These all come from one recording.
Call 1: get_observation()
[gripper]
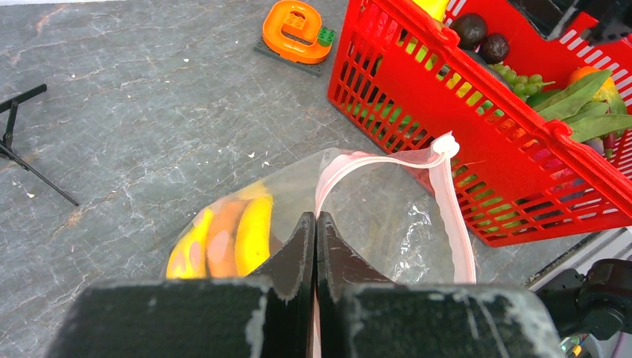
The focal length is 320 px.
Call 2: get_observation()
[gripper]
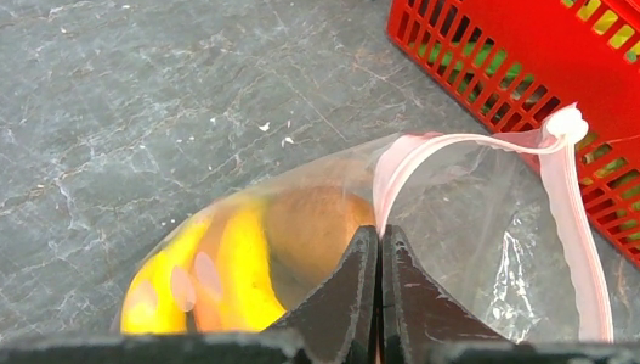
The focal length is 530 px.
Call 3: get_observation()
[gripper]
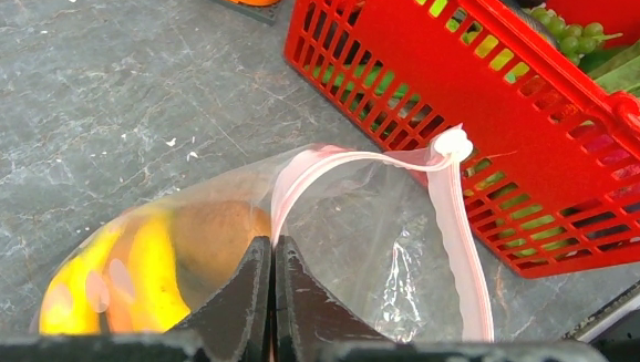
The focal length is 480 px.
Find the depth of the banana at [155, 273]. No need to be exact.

290 mm, roughly.

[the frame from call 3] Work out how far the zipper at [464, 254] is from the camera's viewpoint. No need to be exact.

Its depth is about 205 mm.

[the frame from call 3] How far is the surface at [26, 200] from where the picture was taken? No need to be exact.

Estimated at 396 mm.

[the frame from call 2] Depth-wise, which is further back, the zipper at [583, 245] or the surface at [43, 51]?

The surface at [43, 51] lies farther out.

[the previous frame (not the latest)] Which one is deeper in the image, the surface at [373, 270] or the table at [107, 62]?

I'd go with the table at [107, 62].

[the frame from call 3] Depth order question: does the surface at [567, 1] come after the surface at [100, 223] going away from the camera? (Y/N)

Y

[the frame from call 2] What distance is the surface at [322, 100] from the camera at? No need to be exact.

The depth is 518 mm.

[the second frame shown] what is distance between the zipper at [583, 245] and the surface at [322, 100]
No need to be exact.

Around 348 mm, point to point.

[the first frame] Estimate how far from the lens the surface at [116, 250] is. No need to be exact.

Roughly 377 mm from the viewpoint.

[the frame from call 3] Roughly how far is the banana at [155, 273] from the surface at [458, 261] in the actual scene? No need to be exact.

Roughly 183 mm in a straight line.

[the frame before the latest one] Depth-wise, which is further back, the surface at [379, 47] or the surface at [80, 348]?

My answer is the surface at [379, 47].

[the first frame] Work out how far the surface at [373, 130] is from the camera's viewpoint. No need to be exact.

Around 535 mm.

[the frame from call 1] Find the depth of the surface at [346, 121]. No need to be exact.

Around 560 mm.

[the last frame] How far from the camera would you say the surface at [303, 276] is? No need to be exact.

Its depth is about 112 mm.

